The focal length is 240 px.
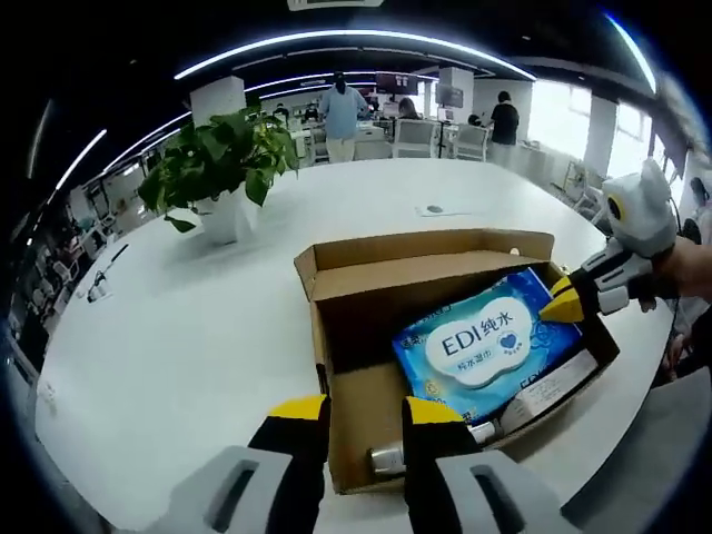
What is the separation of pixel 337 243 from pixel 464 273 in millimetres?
189

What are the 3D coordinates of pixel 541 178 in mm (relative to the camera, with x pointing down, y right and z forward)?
(-2112, 3297, 3149)

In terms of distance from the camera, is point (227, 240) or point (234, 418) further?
point (227, 240)

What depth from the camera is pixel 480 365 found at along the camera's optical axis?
7.01 inches

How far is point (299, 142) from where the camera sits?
269.6cm

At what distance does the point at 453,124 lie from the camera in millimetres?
2628

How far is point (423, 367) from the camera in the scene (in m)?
0.204

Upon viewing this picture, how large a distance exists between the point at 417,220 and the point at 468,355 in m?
0.366

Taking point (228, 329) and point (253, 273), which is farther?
point (253, 273)

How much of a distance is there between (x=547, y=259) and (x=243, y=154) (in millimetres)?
535

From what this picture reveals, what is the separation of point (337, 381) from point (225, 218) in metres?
0.415

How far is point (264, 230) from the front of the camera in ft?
1.619

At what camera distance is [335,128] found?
6.993ft

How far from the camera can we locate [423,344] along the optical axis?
0.717 ft

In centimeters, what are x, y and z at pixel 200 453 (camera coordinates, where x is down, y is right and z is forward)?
(18.0, -18.4, 16.2)

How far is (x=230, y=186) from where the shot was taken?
14.57 inches

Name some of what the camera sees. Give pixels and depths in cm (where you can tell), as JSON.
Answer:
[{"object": "open cardboard shoe box", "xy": [334, 278]}, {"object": "potted plant", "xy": [223, 167], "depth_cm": 32.3}]

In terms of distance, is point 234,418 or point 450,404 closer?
point 450,404
